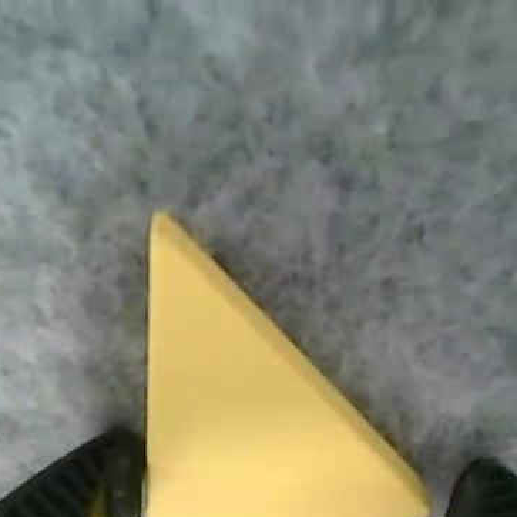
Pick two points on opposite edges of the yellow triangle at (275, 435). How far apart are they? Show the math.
Real span ≈ 4.0 cm
Edge pixels: (146, 434), (380, 437)
Apparent span = √((380 - 146)² + (437 - 434)²) = 234 px
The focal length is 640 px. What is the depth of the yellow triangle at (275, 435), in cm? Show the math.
Distance from the camera = focal length · real span / apparent span = 640 · 4.0 / 234 = 10.9 cm
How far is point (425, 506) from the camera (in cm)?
11.6
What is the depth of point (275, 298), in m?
0.101
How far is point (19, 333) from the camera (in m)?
0.106
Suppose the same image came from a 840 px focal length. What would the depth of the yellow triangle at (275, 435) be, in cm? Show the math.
Distance from the camera = focal length · real span / apparent span = 840 · 4.0 / 234 = 14.4 cm
